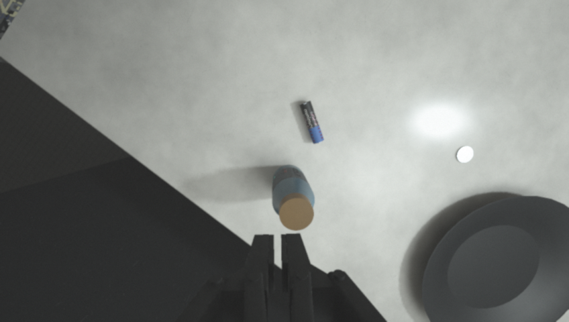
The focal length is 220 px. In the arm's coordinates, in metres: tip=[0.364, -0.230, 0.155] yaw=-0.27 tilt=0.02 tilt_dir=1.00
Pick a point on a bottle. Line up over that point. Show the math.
Bottle: pixel (292, 198)
Where the gripper would land: (276, 193)
Offset right in the picture ~ 0.014 m
Offset up in the picture ~ 0.005 m, after correcting for the viewing angle (in raw pixels, the point is below the landing spot)
Picture right, in the arm's axes = (cos(yaw), sin(yaw)) = (cos(-0.27), sin(-0.27)) = (0.964, -0.267)
Picture up, in the arm's axes = (-sin(yaw), cos(yaw)) = (0.267, 0.964)
Move = offset right * picture right + offset up * picture up = 0.014 * (0.964, -0.267) + 0.005 * (0.267, 0.964) = (0.015, 0.001) m
New position = tip + move = (0.364, -0.230) + (0.015, 0.001) = (0.379, -0.229) m
Length of the move = sqrt(0.015**2 + 0.001**2) = 0.015 m
Lined up already (within 0.02 m)? 0.015 < 0.02, so yes
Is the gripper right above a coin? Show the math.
Coin: pixel (464, 154)
Where the gripper would land: (276, 193)
Offset right in the picture ~ 0.249 m
Offset up in the picture ~ 0.021 m
Picture right, in the arm's axes = (cos(yaw), sin(yaw)) = (cos(-0.27), sin(-0.27)) = (0.964, -0.267)
Picture up, in the arm's axes = (-sin(yaw), cos(yaw)) = (0.267, 0.964)
Move = offset right * picture right + offset up * picture up = 0.249 * (0.964, -0.267) + 0.021 * (0.267, 0.964) = (0.246, -0.046) m
New position = tip + move = (0.364, -0.230) + (0.246, -0.046) = (0.610, -0.276) m
Length of the move = sqrt(0.246**2 + (-0.046)**2) = 0.250 m
Lined up (within 0.02 m)? 0.250 >= 0.02, so no
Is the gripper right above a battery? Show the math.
Battery: pixel (311, 122)
Where the gripper would land: (276, 193)
Offset right in the picture ~ 0.043 m
Offset up in the picture ~ 0.065 m
Picture right, in the arm's axes = (cos(yaw), sin(yaw)) = (cos(-0.27), sin(-0.27)) = (0.964, -0.267)
Picture up, in the arm's axes = (-sin(yaw), cos(yaw)) = (0.267, 0.964)
Move = offset right * picture right + offset up * picture up = 0.043 * (0.964, -0.267) + 0.065 * (0.267, 0.964) = (0.059, 0.051) m
New position = tip + move = (0.364, -0.230) + (0.059, 0.051) = (0.423, -0.179) m
Length of the move = sqrt(0.059**2 + 0.051**2) = 0.078 m
Lined up (within 0.02 m)? 0.078 >= 0.02, so no
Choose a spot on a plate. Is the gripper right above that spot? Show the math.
Plate: pixel (502, 264)
Where the gripper would land: (276, 193)
Offset right in the picture ~ 0.333 m
Offset up in the picture ~ -0.145 m
Picture right, in the arm's axes = (cos(yaw), sin(yaw)) = (cos(-0.27), sin(-0.27)) = (0.964, -0.267)
Picture up, in the arm's axes = (-sin(yaw), cos(yaw)) = (0.267, 0.964)
Move = offset right * picture right + offset up * picture up = 0.333 * (0.964, -0.267) + (-0.145) * (0.267, 0.964) = (0.282, -0.229) m
New position = tip + move = (0.364, -0.230) + (0.282, -0.229) = (0.646, -0.459) m
Length of the move = sqrt(0.282**2 + (-0.229)**2) = 0.363 m
Lined up (within 0.02 m)? 0.363 >= 0.02, so no
